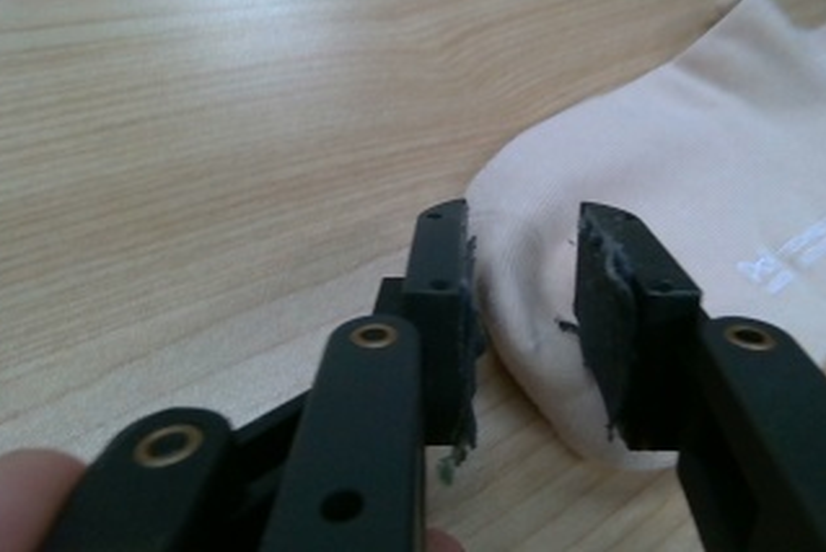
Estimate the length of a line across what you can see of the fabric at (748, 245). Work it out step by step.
True size ~ 8.6 cm
Endpoints: (638, 78), (823, 359)
Size in pixels = sqrt((823 - 638)**2 + (359 - 78)**2) = 336 px
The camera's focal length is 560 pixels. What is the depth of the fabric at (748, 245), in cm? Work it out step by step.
Distance = focal length * true size / size in pixels = 560 * 8.6 / 336 = 14.3 cm
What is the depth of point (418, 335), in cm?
7.2
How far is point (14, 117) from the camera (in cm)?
11.5
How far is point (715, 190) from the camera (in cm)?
13.8
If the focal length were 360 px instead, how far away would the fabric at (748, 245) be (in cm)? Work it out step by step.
Distance = focal length * true size / size in pixels = 360 * 8.6 / 336 = 9.2 cm
